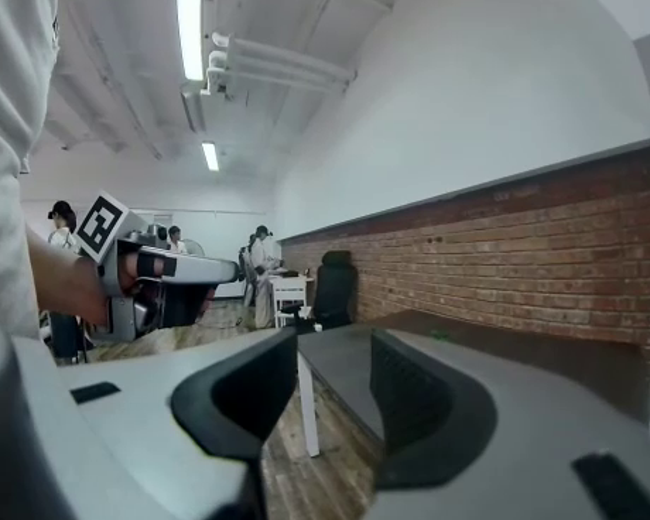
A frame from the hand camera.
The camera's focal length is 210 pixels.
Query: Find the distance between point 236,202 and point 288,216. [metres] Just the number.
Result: 2.04
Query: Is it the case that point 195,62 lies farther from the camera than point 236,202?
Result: no
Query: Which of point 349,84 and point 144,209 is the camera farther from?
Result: point 144,209
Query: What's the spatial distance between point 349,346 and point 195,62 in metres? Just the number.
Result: 2.62
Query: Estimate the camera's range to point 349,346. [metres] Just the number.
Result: 0.90
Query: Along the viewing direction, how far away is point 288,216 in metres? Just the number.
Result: 4.03
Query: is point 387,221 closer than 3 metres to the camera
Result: yes
